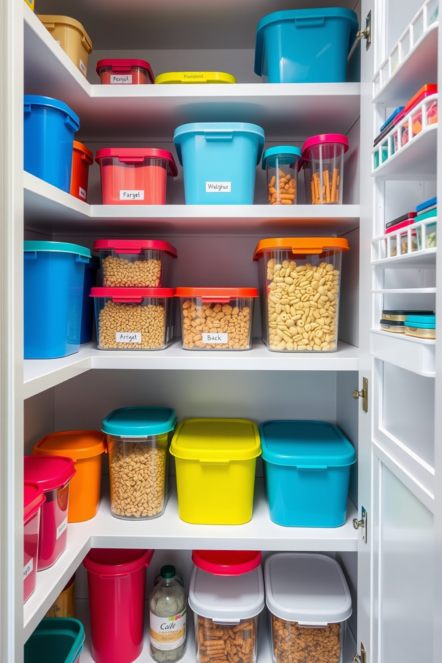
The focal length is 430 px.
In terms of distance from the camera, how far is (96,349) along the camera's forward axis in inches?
48.6

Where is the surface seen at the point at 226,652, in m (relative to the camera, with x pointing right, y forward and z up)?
(0.01, 1.18, -0.88)

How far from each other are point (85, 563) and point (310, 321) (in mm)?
927

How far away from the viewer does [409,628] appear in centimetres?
77

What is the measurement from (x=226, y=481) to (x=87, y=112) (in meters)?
1.11

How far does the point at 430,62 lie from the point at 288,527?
42.4 inches

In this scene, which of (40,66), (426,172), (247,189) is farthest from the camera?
(247,189)

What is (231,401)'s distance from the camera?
4.90 ft

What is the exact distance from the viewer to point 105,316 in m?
1.19

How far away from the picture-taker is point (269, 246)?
112 cm

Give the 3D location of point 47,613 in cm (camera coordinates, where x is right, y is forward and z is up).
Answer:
(-51, 128, -84)

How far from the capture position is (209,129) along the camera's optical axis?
1104mm

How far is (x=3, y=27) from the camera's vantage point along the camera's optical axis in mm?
677

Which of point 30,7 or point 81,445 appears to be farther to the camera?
point 81,445

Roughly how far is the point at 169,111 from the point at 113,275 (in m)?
0.48

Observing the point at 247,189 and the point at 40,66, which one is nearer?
the point at 40,66

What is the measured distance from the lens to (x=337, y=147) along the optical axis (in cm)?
114

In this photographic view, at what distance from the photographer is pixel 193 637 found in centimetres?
132

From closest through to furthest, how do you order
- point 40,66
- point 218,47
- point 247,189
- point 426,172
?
point 426,172 < point 40,66 < point 247,189 < point 218,47

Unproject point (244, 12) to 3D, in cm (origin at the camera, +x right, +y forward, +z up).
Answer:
(7, 126, 94)

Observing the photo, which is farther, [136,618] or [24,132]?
[136,618]

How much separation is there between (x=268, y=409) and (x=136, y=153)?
91 cm

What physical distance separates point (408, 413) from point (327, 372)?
2.09 feet
